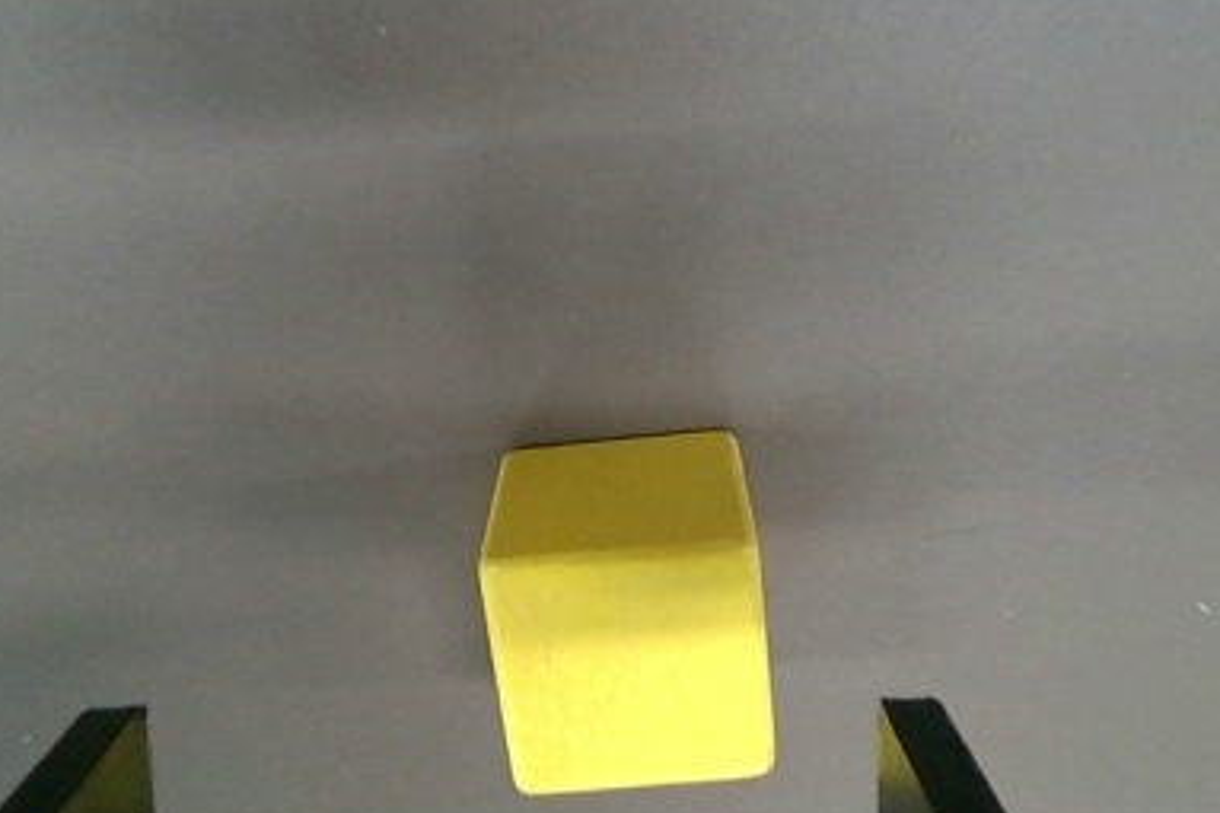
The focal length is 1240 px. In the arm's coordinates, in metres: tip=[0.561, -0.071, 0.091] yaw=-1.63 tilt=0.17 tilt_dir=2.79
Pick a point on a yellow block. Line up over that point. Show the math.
Yellow block: at (629, 610)
Spot straight below the gripper: (555, 479)
Offset right in the picture: about 0.014 m
Offset up in the picture: about -0.015 m
Picture right, in the arm's axes = (cos(yaw), sin(yaw)) = (cos(-1.63), sin(-1.63)) = (-0.059, -0.998)
Picture up, in the arm's axes = (-sin(yaw), cos(yaw)) = (0.998, -0.059)
Move = offset right * picture right + offset up * picture up = 0.014 * (-0.059, -0.998) + (-0.015) * (0.998, -0.059) = (-0.016, -0.013) m
New position = tip + move = (0.561, -0.071) + (-0.016, -0.013) = (0.545, -0.084) m
Length of the move = sqrt((-0.016)^2 + (-0.013)^2) = 0.021 m
Lined up to begin with (within 0.02 m)? 0.021 >= 0.02, so no
